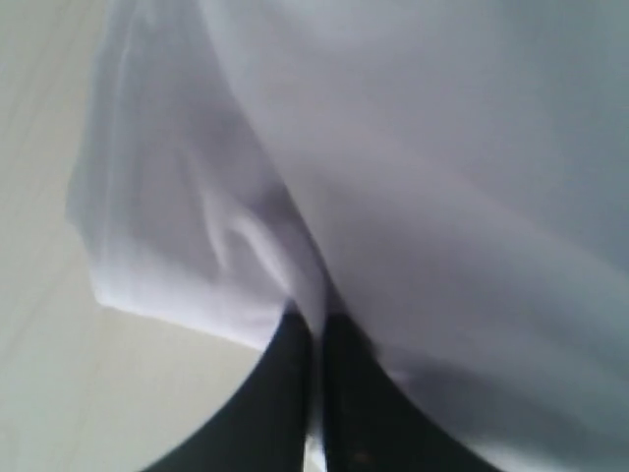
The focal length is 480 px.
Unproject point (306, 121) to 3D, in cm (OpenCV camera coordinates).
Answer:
(-0.2, -2.3, 11.8)

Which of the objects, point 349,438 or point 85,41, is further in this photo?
point 85,41

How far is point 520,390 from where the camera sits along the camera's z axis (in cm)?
10.9

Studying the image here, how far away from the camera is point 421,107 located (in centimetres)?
11.4

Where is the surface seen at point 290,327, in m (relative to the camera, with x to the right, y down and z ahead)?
(-0.005, 0.024, 0.107)

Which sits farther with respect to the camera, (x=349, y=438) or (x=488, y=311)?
(x=488, y=311)

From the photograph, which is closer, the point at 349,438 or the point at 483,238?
the point at 349,438

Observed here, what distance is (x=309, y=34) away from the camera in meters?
0.12

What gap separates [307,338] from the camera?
10.3 centimetres

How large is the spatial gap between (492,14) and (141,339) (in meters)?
0.12

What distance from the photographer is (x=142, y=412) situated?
125mm

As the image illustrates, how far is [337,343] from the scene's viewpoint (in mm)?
99

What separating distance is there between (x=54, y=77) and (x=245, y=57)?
5.1 cm

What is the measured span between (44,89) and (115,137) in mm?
23

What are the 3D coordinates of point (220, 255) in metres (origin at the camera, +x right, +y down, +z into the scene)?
(-0.023, 0.009, 0.121)

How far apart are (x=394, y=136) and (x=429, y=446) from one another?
7.0 centimetres

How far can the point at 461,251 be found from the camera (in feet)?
0.37

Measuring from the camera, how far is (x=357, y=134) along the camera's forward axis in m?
0.12

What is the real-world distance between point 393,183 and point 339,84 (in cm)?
2.7

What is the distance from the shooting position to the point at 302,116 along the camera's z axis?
118 mm

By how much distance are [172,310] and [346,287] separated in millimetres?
45
